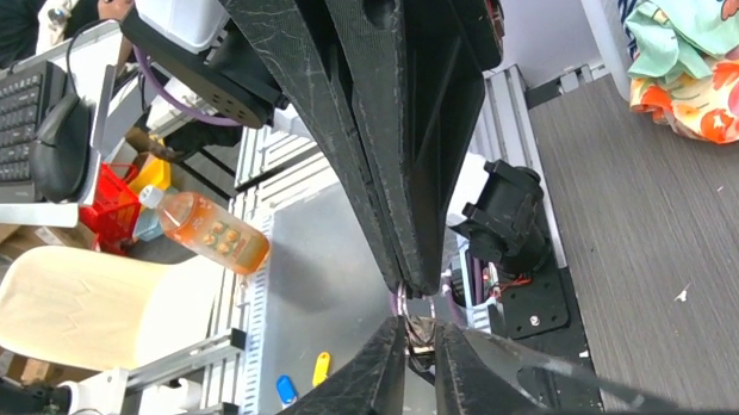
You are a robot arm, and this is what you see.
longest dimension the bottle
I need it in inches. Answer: 7.9
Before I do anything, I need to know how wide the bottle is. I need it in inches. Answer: 2.9
